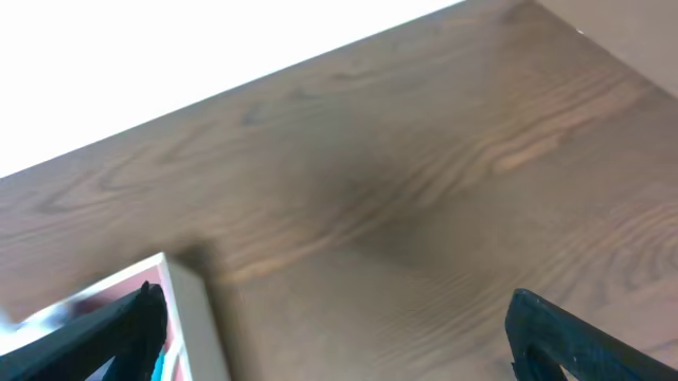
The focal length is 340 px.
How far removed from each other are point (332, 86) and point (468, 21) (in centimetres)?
27.9

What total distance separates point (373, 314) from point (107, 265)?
35.4 cm

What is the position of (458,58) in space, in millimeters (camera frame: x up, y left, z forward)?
(215, -202, 564)

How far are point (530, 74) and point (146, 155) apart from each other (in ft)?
2.013

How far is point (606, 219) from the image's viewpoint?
392 millimetres

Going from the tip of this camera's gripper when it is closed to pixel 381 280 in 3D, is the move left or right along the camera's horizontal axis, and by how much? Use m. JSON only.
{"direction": "right", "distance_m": 0.053}

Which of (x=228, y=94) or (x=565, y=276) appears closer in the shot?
(x=565, y=276)

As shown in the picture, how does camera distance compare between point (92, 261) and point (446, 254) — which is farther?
point (92, 261)

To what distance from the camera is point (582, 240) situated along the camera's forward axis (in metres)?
0.384

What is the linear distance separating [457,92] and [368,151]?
173mm

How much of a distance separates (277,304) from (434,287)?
0.589ft

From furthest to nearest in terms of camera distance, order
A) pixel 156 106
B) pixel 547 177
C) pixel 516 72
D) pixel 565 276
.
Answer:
pixel 156 106 → pixel 516 72 → pixel 547 177 → pixel 565 276

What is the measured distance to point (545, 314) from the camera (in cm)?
7.9

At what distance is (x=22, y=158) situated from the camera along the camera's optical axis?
1.801 feet

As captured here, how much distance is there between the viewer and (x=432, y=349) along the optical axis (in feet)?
1.141

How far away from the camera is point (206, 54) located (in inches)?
20.79

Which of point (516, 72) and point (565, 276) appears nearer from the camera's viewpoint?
point (565, 276)

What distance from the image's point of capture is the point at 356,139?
50.5 cm

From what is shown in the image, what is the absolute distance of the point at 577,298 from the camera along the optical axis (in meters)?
0.354

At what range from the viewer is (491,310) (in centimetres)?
35.9

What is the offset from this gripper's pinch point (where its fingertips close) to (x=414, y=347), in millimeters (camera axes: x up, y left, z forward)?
(-128, -81, 257)

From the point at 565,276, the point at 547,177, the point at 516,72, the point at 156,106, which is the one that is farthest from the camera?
the point at 156,106

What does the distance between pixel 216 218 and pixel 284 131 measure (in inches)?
6.55

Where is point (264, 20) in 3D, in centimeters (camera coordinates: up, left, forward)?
(25.7, 10.9, 52.2)

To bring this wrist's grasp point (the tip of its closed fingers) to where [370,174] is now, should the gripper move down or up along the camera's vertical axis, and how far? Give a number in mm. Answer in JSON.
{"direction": "up", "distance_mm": 55}

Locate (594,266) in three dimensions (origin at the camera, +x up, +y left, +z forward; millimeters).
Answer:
(-84, -280, 368)

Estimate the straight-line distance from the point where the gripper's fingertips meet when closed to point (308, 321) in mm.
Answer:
308
